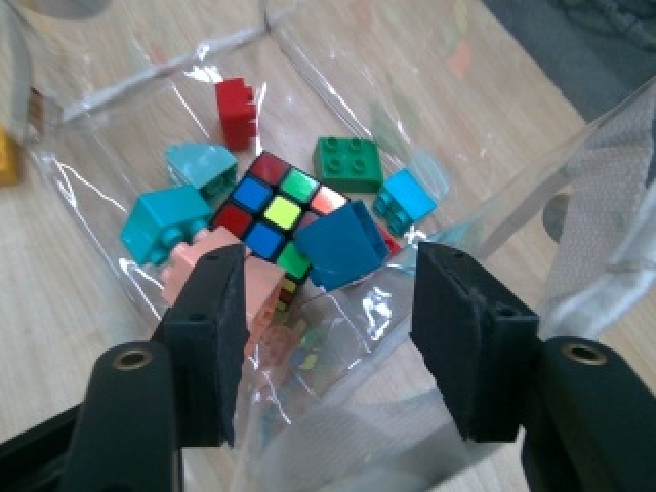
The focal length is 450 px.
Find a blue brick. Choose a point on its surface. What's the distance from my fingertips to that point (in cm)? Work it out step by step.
Where the fingertips would meet: pixel (329, 272), depth ≈ 11.2 cm
Blue brick: pixel (169, 214), depth ≈ 19.9 cm
Ahead = object depth − fingertip depth = 19.9 − 11.2 = 8.7 cm
Right of the fingertips ≈ -6.5 cm
Down from the fingertips ≈ -2.1 cm
Distance = √(ahead² + right² + down²) = √(8.7² + (-6.5)² + (-2.1)²) = 11.1 cm
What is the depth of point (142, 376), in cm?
6.4
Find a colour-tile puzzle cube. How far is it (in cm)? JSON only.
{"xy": [277, 199], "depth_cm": 22.8}
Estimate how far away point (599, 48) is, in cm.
137.3
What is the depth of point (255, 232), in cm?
22.0
